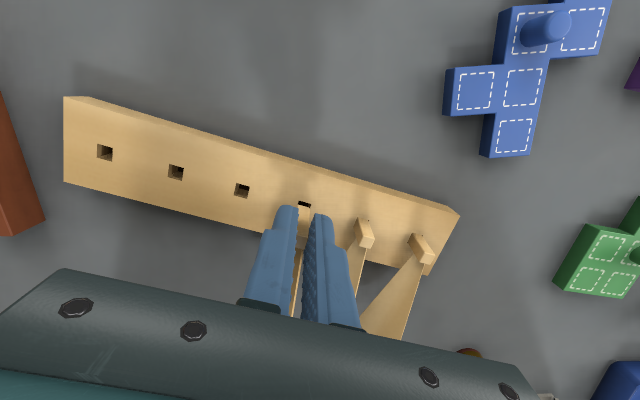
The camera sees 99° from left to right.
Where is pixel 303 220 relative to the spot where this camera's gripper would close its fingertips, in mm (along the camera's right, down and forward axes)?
(1, -2, 3)

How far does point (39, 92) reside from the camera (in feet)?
0.537

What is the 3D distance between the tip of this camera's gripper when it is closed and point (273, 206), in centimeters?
3.3

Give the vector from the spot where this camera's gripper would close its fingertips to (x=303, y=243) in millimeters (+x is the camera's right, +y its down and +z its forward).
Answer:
(2, 8, -10)

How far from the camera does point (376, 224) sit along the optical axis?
184 millimetres

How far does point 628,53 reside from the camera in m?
0.170

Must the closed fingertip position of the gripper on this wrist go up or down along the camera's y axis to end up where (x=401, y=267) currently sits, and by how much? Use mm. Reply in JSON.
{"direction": "down", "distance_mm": 31}

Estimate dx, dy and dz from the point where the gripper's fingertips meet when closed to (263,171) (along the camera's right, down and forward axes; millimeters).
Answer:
(-24, -31, 16)

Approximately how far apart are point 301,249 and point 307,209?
0.097 ft

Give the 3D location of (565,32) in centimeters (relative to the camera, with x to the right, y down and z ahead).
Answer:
(12.2, -8.3, 13.7)

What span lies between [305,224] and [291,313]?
54 mm

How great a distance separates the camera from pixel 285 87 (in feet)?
0.552

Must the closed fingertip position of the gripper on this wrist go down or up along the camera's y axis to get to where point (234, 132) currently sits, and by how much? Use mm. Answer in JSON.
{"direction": "up", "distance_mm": 57}

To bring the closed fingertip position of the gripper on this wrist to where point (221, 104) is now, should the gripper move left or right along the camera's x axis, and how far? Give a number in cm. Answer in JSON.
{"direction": "left", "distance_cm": 5.1}

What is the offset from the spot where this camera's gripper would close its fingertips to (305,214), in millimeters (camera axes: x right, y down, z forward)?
(1, -5, 11)

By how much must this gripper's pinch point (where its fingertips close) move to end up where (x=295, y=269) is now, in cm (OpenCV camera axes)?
(-0.4, 2.5, 0.1)

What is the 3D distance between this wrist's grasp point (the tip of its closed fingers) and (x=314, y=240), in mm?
28

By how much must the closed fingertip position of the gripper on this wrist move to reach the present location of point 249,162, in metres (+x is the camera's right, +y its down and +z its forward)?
(-0.032, -0.037, 0.014)

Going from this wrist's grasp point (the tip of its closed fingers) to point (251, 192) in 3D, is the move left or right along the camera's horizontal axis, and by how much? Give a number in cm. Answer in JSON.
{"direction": "left", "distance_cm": 3.3}
